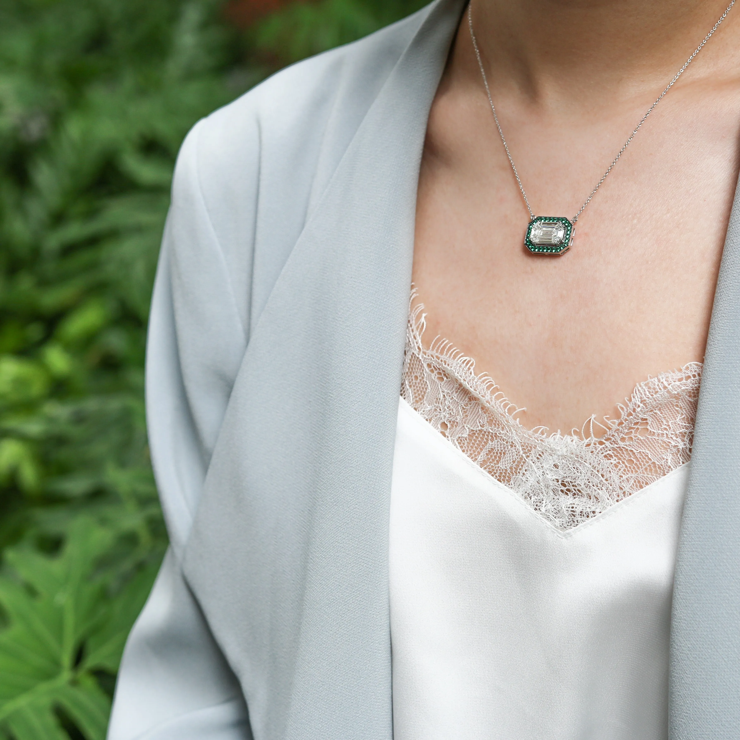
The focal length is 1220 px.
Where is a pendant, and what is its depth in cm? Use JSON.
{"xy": [549, 235], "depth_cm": 56.9}
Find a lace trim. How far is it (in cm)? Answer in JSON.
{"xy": [541, 453], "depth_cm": 54.2}
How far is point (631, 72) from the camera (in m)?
0.57
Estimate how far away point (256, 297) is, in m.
0.62
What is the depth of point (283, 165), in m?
0.63
